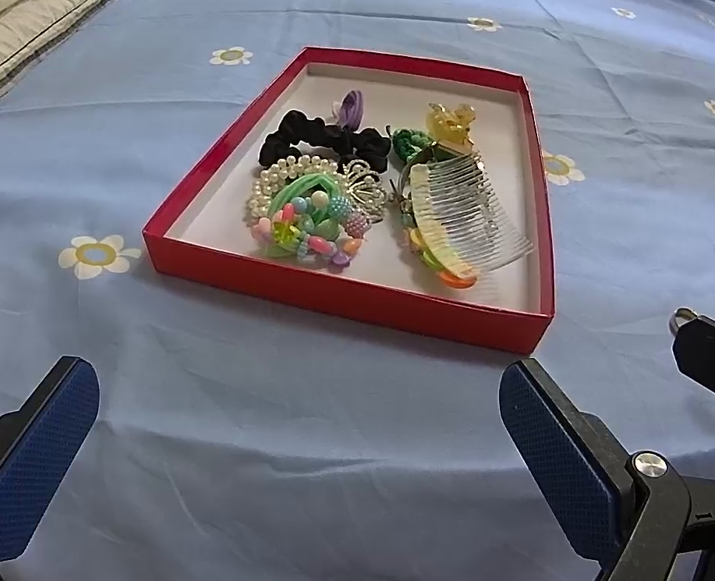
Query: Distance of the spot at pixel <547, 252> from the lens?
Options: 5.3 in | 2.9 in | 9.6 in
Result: 9.6 in
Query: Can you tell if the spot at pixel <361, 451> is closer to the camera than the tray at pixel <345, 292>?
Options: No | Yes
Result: Yes
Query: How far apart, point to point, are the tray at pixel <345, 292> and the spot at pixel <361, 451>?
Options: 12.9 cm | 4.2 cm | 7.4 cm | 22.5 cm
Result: 7.4 cm
